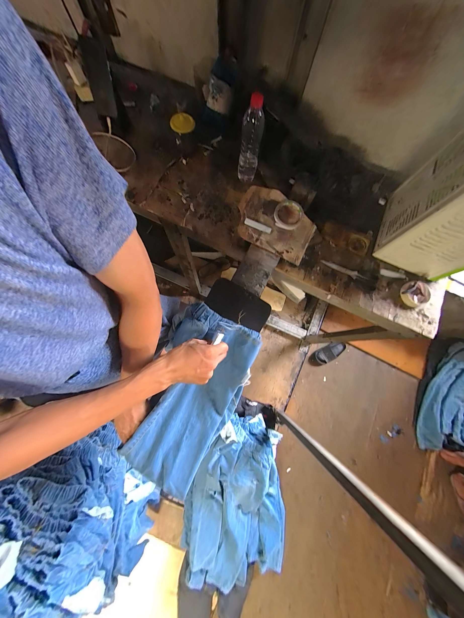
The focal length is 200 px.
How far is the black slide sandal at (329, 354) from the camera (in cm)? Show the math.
Edge pixels: (308, 363), (345, 344)
Actual size ≈ 28.6 cm
Apparent size = √((345 - 308)² + (363 - 344)²) = 42 px
Distance from the camera = focal length × actual size / apparent size = 200 × 28.6 / 42 = 136.2 cm
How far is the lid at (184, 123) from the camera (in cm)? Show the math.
Edge pixels: (169, 123), (195, 123)
Actual size ≈ 7.9 cm
Apparent size = 195 - 169 = 26 px
Distance from the camera = focal length × actual size / apparent size = 200 × 7.9 / 26 = 60.8 cm
